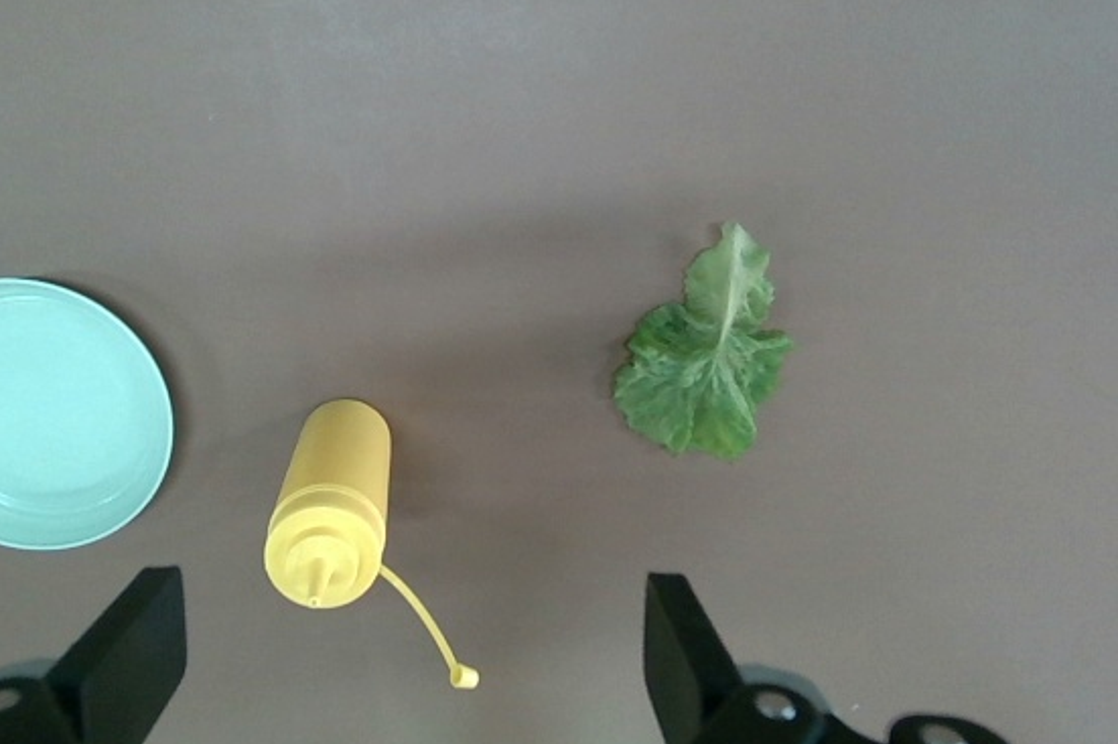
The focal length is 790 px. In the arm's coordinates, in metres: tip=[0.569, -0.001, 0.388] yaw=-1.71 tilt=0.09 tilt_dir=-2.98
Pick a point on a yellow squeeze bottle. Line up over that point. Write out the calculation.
Yellow squeeze bottle: pixel (327, 538)
Going straight down, the gripper lands at: (436, 278)
Gap right in the picture ≈ -0.057 m
Gap up in the picture ≈ -0.106 m
Picture right, in the arm's axes = (cos(yaw), sin(yaw)) = (cos(-1.71), sin(-1.71)) = (-0.139, -0.990)
Picture up, in the arm's axes = (-sin(yaw), cos(yaw)) = (0.990, -0.139)
Move = gap right × picture right + gap up × picture up = -0.057 × (-0.139, -0.990) + (-0.106) × (0.990, -0.139) = (-0.097, 0.071) m
New position = tip + move = (0.569, -0.001) + (-0.097, 0.071) = (0.472, 0.070) m
Distance to move = √((-0.097)² + 0.071²) = 0.120 m
Lined up already (within 0.02 m)? 0.120 ≥ 0.02, so no
